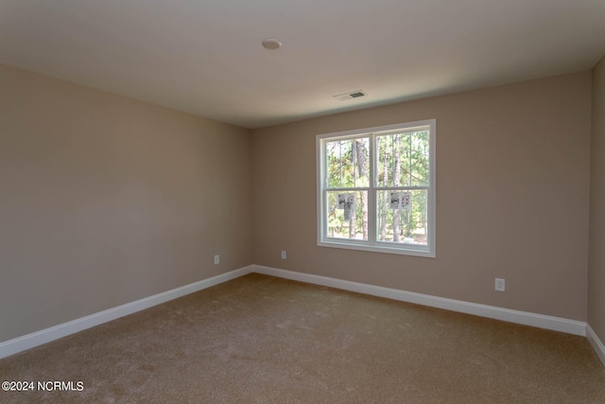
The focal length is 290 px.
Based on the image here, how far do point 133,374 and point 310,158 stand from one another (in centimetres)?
314

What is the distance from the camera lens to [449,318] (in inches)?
120

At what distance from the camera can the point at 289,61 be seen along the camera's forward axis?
7.89 ft

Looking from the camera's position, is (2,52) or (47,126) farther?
(47,126)

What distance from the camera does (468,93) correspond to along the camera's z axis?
3113 mm

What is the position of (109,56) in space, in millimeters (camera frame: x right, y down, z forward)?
(-1501, -1130, 2283)

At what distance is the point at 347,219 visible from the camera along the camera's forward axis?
4094 millimetres

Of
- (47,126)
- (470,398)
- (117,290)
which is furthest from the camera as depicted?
(117,290)

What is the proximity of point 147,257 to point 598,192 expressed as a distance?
444 centimetres

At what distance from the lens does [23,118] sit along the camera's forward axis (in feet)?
8.30

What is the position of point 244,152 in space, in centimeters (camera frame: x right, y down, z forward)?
(-95, -80, 479)

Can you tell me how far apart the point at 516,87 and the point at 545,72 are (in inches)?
10.2

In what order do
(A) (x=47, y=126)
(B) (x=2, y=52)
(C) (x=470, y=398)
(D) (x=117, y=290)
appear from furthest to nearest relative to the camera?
(D) (x=117, y=290)
(A) (x=47, y=126)
(B) (x=2, y=52)
(C) (x=470, y=398)

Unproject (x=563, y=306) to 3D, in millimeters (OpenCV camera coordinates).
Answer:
(2429, 966, 2732)

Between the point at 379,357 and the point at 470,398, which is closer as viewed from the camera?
the point at 470,398

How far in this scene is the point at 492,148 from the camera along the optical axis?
300 cm

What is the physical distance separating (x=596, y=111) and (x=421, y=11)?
1905 mm

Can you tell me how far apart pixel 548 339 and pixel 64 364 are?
4046mm

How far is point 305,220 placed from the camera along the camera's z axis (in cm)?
436

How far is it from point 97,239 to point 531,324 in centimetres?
440

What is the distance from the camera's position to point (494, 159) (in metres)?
3.00

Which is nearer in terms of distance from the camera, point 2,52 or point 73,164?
point 2,52

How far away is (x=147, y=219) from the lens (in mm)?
3480
